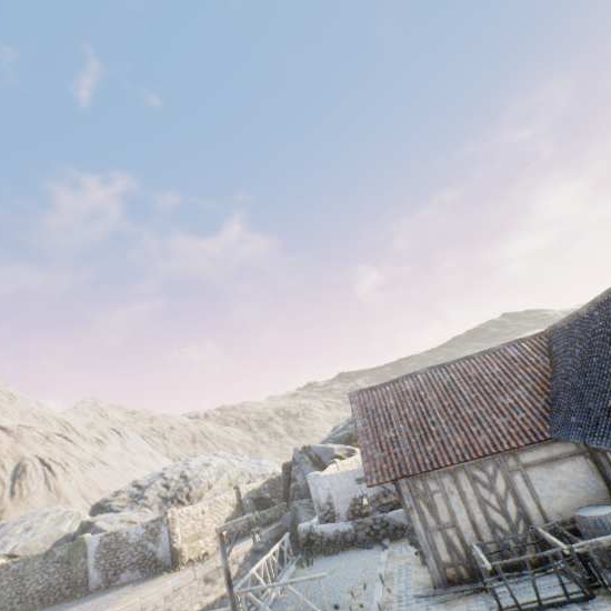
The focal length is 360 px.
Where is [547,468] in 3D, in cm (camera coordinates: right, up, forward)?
(670, -456, 1035)

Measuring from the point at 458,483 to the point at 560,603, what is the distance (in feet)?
10.1

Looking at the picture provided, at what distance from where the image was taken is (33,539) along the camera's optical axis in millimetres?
25274

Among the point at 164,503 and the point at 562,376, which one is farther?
the point at 164,503

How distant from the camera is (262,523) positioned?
2639cm

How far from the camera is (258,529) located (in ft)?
39.9

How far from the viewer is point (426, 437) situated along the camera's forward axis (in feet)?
39.1

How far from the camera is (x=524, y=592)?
28.8 feet

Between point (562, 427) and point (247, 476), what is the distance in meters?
31.7

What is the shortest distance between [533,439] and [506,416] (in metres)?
1.05

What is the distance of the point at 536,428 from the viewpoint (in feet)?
35.4

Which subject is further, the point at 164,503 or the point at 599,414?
the point at 164,503

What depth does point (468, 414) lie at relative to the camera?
1200 cm

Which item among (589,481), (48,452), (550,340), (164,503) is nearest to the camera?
(589,481)

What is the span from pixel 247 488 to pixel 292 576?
577 inches

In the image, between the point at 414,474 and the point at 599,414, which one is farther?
the point at 414,474

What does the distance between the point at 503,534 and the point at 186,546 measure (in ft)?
64.0

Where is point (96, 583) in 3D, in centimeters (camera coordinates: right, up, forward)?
(-1324, -1756, 2180)

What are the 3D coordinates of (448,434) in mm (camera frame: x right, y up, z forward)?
(4500, -4140, 11625)

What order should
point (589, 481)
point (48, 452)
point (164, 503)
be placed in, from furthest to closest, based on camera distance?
point (48, 452), point (164, 503), point (589, 481)

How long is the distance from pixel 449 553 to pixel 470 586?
31.0 inches

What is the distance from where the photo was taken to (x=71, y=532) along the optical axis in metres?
26.5

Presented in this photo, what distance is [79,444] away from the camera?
6592 centimetres
